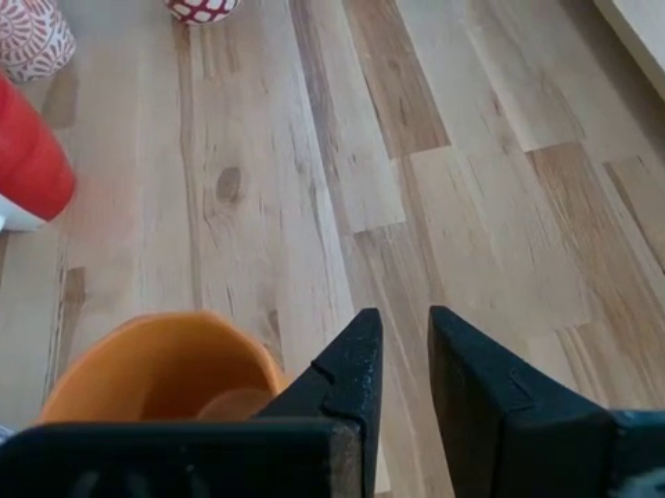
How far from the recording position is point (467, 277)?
0.258 meters

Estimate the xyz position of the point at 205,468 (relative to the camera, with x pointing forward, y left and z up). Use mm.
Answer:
(36, 10, -18)

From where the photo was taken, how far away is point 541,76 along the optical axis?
12.40 inches

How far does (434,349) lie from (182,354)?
0.134m

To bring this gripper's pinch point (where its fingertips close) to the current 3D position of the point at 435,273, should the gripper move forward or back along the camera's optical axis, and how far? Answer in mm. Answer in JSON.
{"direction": "forward", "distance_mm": 154}

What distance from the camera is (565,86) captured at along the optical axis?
308mm

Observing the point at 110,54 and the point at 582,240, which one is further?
the point at 110,54

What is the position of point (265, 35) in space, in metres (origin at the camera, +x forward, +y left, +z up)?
(0.376, 0.055, 0.177)

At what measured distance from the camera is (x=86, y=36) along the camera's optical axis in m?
0.408

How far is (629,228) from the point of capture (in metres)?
0.255

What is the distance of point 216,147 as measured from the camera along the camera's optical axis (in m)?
0.330

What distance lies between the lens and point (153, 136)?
34.4cm

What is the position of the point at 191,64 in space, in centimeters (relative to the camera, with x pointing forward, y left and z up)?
(37.3, 11.3, 15.0)

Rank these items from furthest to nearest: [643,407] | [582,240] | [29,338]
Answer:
[29,338] → [582,240] → [643,407]

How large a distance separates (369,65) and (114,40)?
8.94 inches

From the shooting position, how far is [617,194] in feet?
0.871

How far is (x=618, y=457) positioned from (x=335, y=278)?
0.234 m

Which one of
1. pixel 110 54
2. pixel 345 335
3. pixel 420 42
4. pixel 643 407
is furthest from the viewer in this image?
pixel 110 54

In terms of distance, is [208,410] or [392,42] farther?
[392,42]

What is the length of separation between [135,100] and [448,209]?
0.851ft

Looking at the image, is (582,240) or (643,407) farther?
(582,240)

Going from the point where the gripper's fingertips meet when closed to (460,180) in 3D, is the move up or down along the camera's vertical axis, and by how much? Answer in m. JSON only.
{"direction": "up", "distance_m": 0.063}

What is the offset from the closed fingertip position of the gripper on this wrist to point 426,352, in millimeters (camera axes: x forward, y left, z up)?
(135, -33, -38)

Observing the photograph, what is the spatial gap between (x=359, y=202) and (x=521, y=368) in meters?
0.226

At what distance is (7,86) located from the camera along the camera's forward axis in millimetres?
264

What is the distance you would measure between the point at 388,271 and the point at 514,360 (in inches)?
7.58

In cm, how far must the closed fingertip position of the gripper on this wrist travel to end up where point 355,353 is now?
3.2
